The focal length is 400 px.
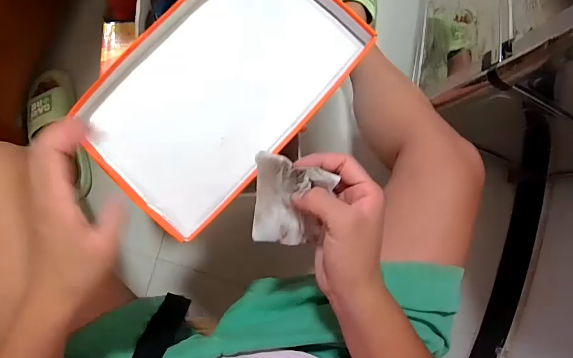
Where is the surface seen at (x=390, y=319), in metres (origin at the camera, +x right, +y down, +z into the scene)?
(0.085, 0.111, 0.292)

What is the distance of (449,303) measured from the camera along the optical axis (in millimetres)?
433

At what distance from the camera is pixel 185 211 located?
1.193 feet

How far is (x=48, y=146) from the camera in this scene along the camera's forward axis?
0.804ft

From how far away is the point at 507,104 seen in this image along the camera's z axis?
33.90 inches

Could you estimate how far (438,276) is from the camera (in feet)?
1.358

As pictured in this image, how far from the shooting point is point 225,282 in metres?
0.761

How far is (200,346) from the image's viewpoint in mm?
343

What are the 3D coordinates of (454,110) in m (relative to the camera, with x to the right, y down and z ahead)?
(0.427, -0.164, 0.922)

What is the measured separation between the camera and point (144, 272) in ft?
2.439

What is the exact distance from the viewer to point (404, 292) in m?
0.392

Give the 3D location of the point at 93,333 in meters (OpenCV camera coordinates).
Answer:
(-0.181, 0.154, 0.329)
